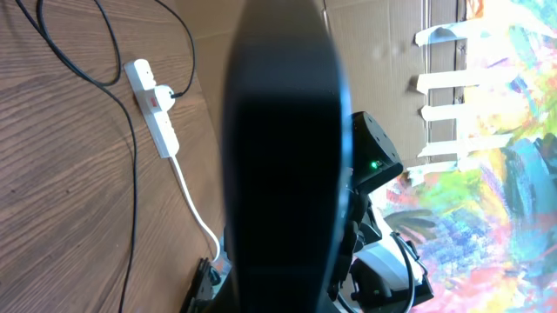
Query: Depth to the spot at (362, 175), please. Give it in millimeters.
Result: In camera coordinates, the spot at (362, 175) has a depth of 265 millimeters.
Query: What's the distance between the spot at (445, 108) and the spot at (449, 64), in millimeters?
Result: The segment joining the spot at (445, 108) and the spot at (449, 64) has a length of 146 millimeters.
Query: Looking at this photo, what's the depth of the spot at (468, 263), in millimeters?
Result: In camera coordinates, the spot at (468, 263) has a depth of 1246 millimeters.
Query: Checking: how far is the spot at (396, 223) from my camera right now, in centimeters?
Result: The spot at (396, 223) is at a depth of 117.3 centimeters.
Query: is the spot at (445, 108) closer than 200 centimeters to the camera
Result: Yes
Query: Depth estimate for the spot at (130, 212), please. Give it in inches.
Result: The estimated depth of the spot at (130, 212) from the camera is 18.7 inches.
